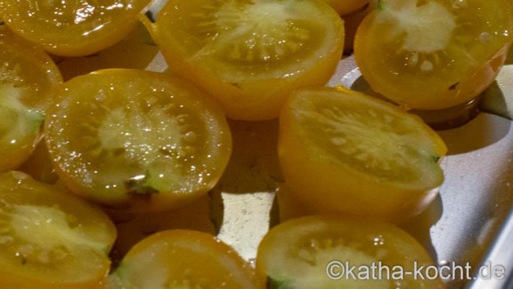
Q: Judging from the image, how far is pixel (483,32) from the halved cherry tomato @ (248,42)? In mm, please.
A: 43 millimetres
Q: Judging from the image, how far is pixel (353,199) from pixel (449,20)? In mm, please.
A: 43 millimetres
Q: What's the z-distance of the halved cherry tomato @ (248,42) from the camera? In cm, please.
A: 25.6 centimetres
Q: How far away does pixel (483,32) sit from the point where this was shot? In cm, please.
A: 25.5 centimetres
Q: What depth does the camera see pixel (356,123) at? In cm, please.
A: 24.4 centimetres
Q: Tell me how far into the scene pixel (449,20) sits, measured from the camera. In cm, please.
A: 25.7 centimetres
